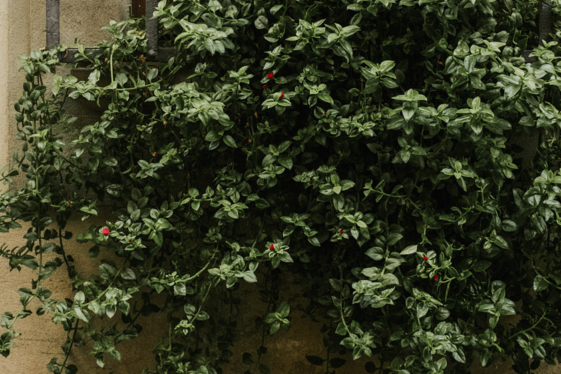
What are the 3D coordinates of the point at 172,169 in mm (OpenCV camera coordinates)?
(-347, -59, 2532)

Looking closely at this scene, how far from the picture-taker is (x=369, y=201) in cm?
237

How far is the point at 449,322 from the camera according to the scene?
7.74ft

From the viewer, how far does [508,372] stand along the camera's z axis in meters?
2.74

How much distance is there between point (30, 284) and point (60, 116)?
27.0 inches

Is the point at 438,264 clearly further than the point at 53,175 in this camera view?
No

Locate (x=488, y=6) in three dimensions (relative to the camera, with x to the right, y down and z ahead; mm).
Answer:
(626, -544, 2241)

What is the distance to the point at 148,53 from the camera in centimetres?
262

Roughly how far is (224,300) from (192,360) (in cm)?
23

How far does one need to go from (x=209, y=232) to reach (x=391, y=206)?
1.90 ft

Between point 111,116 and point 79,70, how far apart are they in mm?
342

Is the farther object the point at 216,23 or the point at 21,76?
the point at 21,76

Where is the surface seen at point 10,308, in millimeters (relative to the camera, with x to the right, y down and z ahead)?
(-1002, 451, 2985)

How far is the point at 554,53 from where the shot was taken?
93.1 inches

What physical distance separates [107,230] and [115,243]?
3.8 inches

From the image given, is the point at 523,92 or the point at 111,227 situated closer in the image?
the point at 523,92

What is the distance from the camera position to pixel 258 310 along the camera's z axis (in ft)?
9.24

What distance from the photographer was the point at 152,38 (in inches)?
103

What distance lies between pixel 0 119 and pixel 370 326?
5.12 feet

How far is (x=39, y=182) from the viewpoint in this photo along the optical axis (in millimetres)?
2602

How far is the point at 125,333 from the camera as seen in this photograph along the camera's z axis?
2.65 metres
